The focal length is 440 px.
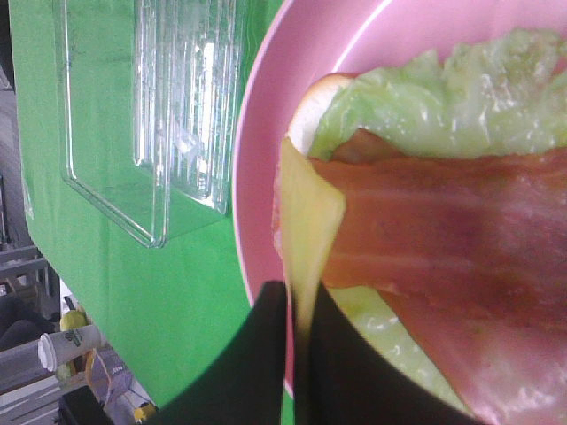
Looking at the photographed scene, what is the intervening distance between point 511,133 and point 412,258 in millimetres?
45

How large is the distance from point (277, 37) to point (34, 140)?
451 millimetres

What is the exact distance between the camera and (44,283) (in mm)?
3265

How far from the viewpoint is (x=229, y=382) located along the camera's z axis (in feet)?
0.237

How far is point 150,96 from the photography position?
30.5 cm

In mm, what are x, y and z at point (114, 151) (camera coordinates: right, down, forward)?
(-135, -36, 358)

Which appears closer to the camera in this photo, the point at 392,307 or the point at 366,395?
the point at 366,395

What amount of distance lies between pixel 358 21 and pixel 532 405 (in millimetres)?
133

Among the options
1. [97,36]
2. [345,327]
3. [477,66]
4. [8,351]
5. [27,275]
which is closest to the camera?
[345,327]

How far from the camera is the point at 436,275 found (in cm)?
13.1

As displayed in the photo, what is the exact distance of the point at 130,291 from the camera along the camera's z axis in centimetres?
38.4

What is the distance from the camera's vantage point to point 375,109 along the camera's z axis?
0.475ft

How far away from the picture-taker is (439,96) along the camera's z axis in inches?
5.06

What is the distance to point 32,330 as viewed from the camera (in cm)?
262.4

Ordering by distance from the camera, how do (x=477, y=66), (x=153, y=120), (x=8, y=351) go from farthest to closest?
(x=8, y=351) → (x=153, y=120) → (x=477, y=66)

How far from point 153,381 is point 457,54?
0.354 meters

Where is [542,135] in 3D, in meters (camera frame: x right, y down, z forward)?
(0.064, -0.015, 0.110)

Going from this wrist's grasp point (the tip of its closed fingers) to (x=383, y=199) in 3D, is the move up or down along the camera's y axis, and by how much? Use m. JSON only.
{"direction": "up", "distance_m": 0.030}

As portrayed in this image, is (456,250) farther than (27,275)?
No

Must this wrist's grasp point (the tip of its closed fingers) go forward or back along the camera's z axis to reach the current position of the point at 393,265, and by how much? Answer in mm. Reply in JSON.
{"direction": "forward", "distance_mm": 20}

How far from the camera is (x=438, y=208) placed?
0.128m

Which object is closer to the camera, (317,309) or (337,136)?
(317,309)

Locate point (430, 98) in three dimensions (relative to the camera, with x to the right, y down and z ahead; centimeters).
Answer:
(4.3, -2.9, 13.0)

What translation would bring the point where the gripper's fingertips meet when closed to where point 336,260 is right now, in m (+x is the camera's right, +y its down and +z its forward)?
(0.018, -0.009, 0.032)

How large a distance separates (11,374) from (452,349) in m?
1.543

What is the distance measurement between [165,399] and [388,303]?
284mm

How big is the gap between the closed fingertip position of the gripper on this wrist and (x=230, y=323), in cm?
16.7
